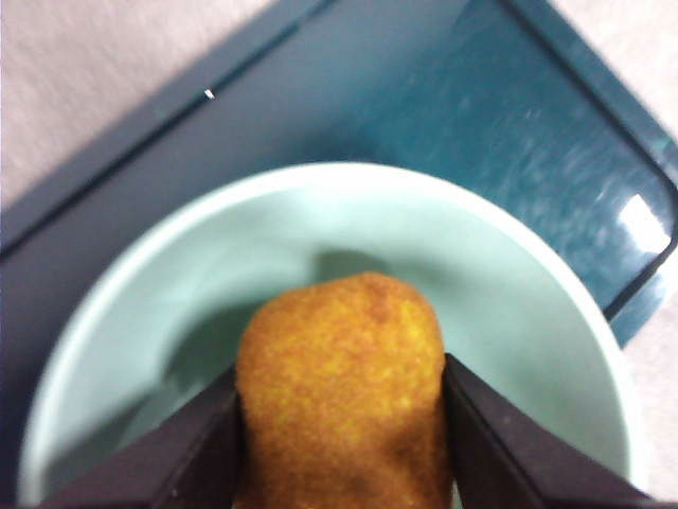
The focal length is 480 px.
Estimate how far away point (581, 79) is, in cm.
17.2
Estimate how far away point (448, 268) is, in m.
0.130
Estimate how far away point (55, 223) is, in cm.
14.7
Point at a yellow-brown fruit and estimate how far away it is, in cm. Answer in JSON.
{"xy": [340, 392], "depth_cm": 9.1}
